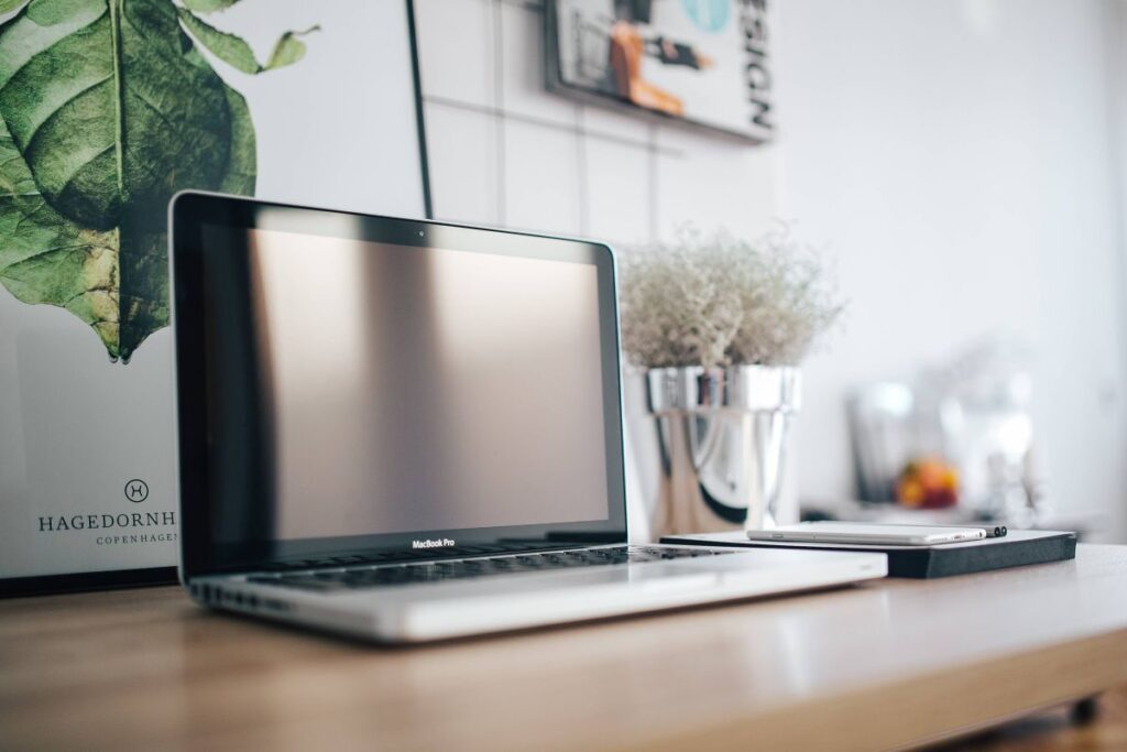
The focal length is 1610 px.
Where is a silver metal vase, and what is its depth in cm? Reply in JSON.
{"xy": [717, 447], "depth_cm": 123.7}
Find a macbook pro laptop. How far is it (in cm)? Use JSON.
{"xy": [418, 429], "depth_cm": 102.5}
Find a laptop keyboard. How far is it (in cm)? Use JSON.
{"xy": [473, 566], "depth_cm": 94.6}
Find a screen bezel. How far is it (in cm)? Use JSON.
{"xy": [389, 232], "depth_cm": 102.4}
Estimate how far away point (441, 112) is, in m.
1.370
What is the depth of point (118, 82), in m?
1.116
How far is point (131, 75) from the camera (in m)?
1.124
